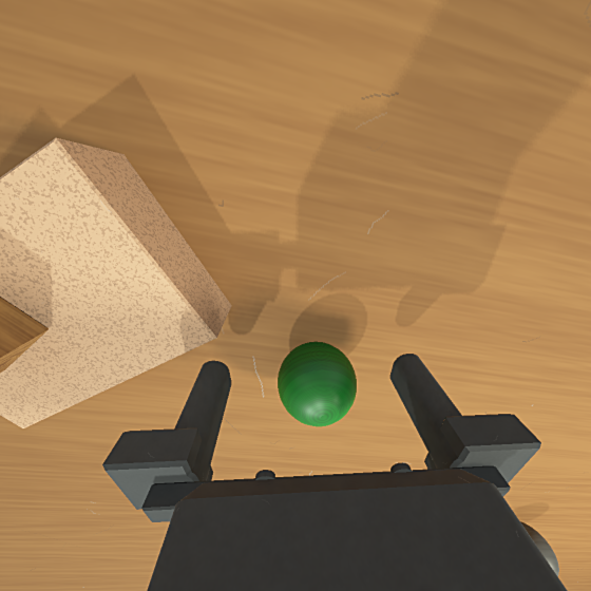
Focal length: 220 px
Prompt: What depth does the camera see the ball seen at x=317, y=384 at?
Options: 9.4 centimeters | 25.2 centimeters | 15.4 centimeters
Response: 9.4 centimeters

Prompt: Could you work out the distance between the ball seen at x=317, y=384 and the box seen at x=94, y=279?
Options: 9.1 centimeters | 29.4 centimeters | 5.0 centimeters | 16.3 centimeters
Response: 9.1 centimeters

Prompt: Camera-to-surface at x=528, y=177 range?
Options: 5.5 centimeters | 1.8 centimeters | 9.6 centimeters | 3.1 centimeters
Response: 9.6 centimeters

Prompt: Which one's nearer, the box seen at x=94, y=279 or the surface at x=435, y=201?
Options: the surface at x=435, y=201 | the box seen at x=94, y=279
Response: the box seen at x=94, y=279

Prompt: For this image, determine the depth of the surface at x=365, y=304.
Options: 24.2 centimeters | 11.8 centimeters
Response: 11.8 centimeters

